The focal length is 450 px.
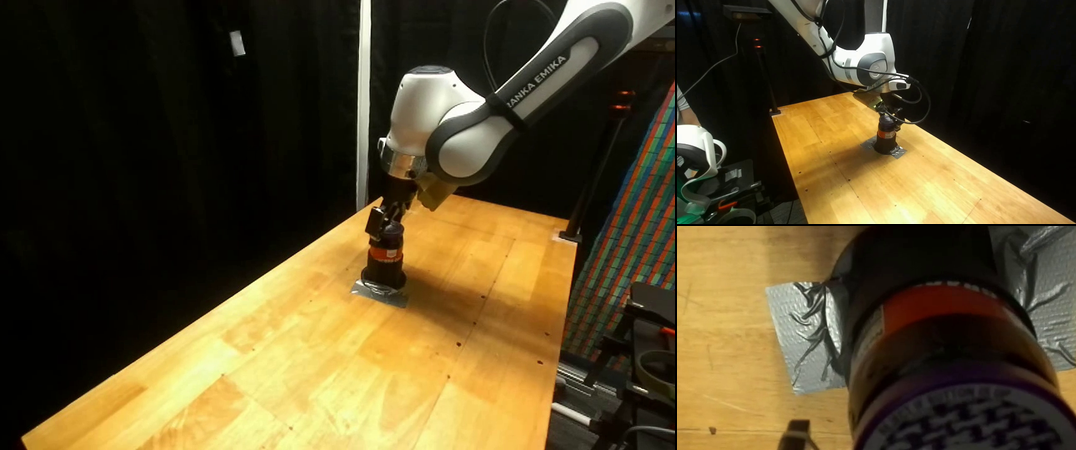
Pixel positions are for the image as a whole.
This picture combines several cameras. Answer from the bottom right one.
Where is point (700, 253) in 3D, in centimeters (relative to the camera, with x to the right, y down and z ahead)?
(-9.2, -4.5, 23.5)

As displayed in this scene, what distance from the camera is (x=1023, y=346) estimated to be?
0.14 m

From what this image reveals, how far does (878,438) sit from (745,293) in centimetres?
15.0

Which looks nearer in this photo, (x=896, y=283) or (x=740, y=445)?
(x=896, y=283)

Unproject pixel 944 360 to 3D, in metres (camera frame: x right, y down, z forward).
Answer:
(0.019, 0.006, 0.128)

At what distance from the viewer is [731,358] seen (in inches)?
10.35

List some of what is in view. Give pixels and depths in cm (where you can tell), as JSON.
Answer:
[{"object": "rubber band", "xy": [798, 435]}, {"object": "cup", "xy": [960, 370], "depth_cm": 12.1}]

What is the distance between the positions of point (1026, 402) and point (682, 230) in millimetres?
191

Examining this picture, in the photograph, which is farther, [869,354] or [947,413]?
[869,354]

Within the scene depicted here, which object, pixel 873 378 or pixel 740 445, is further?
pixel 740 445

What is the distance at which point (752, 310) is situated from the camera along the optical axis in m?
0.25

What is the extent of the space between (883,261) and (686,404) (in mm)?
163

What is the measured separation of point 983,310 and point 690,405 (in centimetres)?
20.5

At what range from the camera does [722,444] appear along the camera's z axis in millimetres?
292

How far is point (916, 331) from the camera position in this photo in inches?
5.73

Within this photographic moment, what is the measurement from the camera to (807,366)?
0.26 metres

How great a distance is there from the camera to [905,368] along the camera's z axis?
13.2 cm

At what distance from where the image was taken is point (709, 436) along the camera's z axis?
0.29 metres
